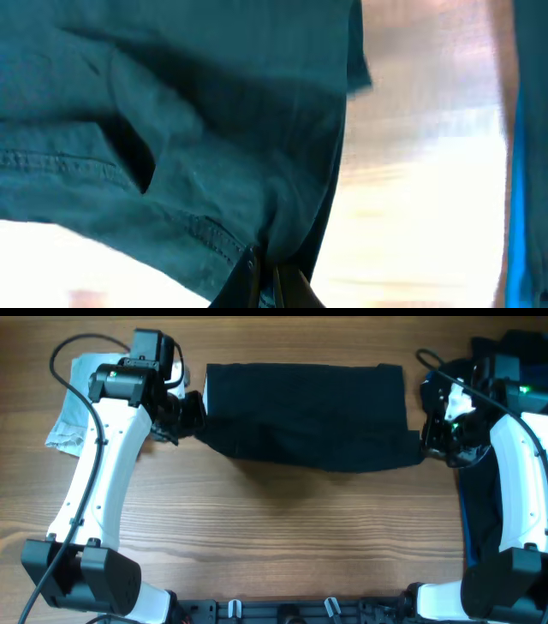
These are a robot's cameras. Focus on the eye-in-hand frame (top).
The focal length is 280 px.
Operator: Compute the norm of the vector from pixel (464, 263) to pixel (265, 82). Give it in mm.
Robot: 254 millimetres
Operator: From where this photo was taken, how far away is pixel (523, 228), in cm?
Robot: 23.4 centimetres
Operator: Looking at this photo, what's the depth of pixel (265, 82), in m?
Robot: 0.219 metres
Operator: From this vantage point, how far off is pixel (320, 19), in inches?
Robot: 8.0 inches
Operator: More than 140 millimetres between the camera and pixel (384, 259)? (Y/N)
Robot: Y
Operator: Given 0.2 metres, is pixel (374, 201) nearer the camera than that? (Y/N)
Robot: N
